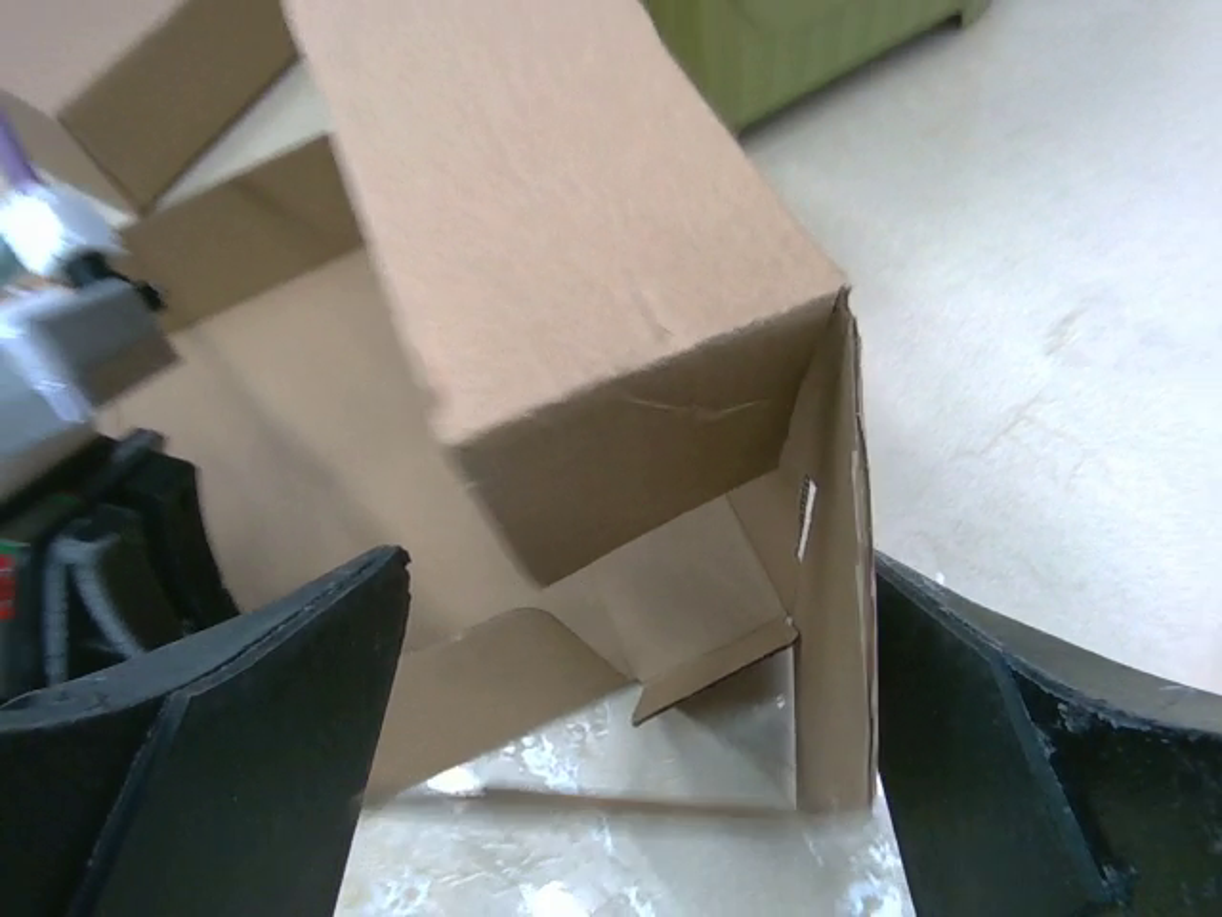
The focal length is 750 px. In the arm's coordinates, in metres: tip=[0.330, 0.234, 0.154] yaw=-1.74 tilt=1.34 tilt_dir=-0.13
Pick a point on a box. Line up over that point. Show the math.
Box: at (117, 86)
Spot straight below the gripper: (619, 560)
Error right in the image ≈ -0.265 m
Error up in the image ≈ 0.285 m
Image right, in the arm's axes = (cos(yaw), sin(yaw)) = (cos(-1.74), sin(-1.74)) = (-0.168, -0.986)
Image up, in the arm's axes = (-sin(yaw), cos(yaw)) = (0.986, -0.168)
Move = error right × image right + error up × image up = -0.265 × (-0.168, -0.986) + 0.285 × (0.986, -0.168) = (0.326, 0.213) m
New position = tip + move = (0.330, 0.234) + (0.326, 0.213) = (0.656, 0.447) m
Distance to move = √(0.326² + 0.213²) = 0.389 m
Lined up before moving (within 0.02 m)? 0.389 ≥ 0.02, so no
